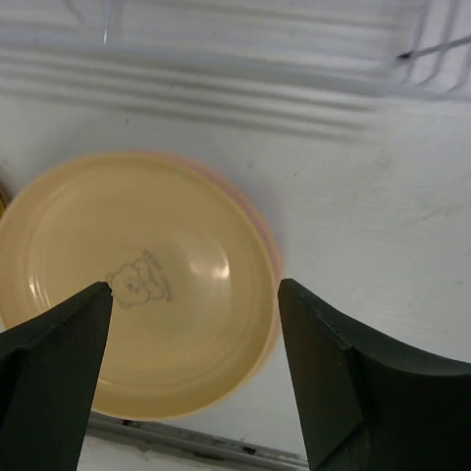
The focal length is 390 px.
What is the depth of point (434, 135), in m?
0.254
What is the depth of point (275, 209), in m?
0.283
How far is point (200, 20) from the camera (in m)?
0.259
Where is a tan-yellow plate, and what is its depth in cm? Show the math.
Pixel: (143, 223)
Edges: (36, 180), (248, 377)
Size in the image = √((248 - 36)² + (377 - 180)²) = 289 px
Real size ≈ 19.6 cm
Depth = focal length × real size / size in the image = 390 × 19.6 / 289 = 26.4 cm
